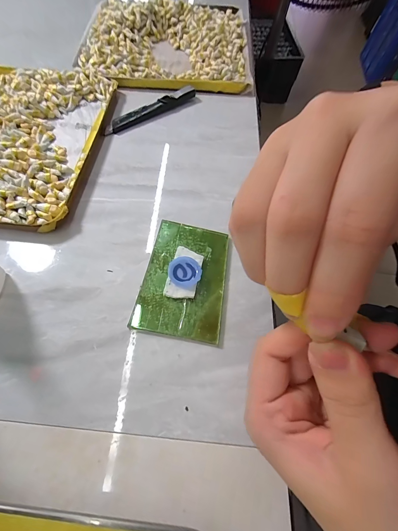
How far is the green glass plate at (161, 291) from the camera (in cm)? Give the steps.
Opposite edges: (195, 227), (172, 337)
Physical size ~ 9.5 cm
Apparent size = sqrt((195 - 172)**2 + (337 - 227)**2) = 112 px
Focal length ~ 250 px
Depth = focal length * physical size / apparent size = 250 * 9.5 / 112 = 21.2 cm
